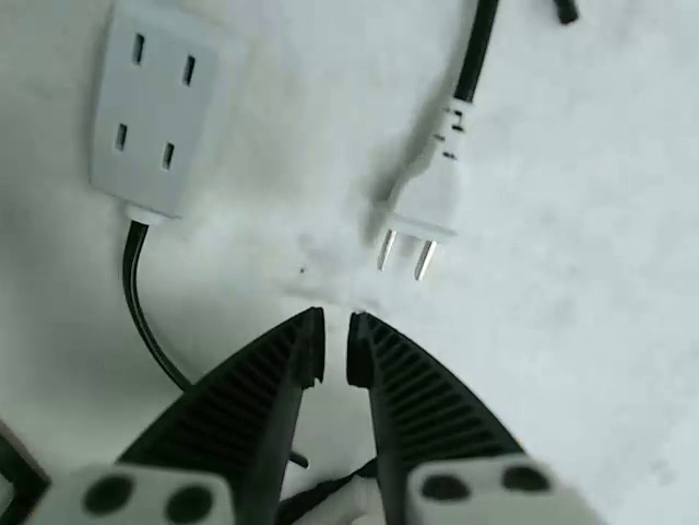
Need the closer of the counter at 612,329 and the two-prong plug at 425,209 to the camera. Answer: two-prong plug
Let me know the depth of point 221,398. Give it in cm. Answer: 9.7
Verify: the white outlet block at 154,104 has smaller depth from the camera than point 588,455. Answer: Yes
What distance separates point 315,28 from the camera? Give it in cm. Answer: 13.2
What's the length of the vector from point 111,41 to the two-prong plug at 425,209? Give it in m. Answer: 0.094
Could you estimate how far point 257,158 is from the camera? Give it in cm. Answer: 14.8
